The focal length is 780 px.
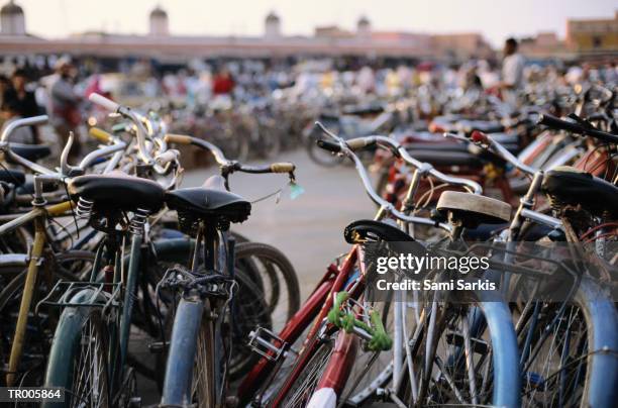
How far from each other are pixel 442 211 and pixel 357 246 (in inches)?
18.6

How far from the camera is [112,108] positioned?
3715mm

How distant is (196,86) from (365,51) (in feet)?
82.2

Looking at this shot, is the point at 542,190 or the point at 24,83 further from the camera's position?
the point at 24,83

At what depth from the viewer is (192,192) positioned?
2.46m

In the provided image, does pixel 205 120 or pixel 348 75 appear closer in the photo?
pixel 205 120

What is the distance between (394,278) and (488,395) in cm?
58

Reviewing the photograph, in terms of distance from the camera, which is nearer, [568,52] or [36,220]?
[36,220]

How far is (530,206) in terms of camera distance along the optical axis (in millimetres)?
2771

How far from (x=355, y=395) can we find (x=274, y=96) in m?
17.3

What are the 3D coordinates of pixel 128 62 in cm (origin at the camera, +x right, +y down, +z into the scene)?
(-973, -766, 4206)

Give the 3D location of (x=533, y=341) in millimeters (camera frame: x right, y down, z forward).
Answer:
(723, 443, 2506)

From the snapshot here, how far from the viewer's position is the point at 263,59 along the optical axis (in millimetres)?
48312

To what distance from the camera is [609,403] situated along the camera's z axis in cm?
204

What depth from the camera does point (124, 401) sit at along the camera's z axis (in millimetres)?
2750

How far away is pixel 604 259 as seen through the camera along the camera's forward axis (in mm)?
2539

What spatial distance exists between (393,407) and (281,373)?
0.59 metres

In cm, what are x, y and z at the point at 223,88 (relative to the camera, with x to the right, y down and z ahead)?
(-188, -254, 1712)

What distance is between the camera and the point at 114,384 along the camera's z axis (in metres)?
2.63

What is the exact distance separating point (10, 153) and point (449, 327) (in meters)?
1.87

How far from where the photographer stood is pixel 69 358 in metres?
2.29

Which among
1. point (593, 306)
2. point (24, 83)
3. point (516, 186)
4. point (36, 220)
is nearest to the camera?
point (593, 306)

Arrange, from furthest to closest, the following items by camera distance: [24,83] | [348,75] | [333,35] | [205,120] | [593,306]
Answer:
[333,35] > [348,75] > [205,120] > [24,83] > [593,306]
